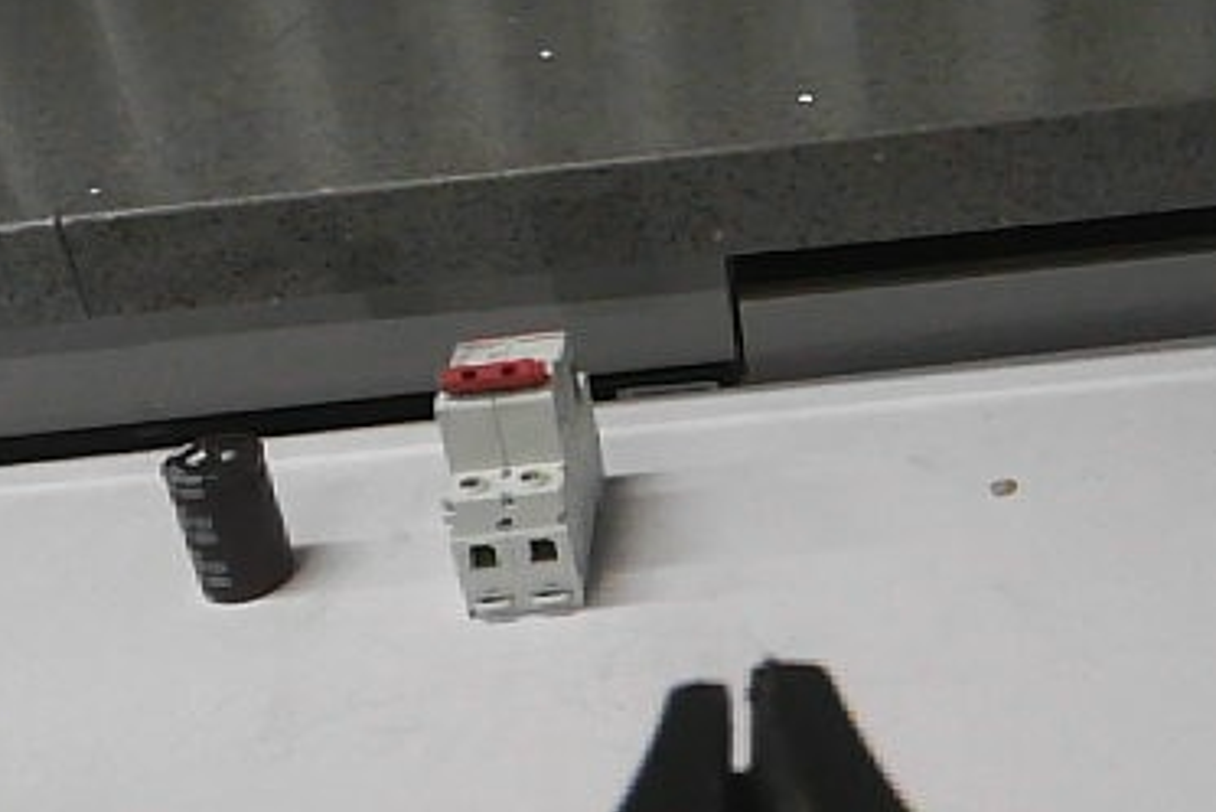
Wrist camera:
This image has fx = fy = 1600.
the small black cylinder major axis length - 5 centimeters
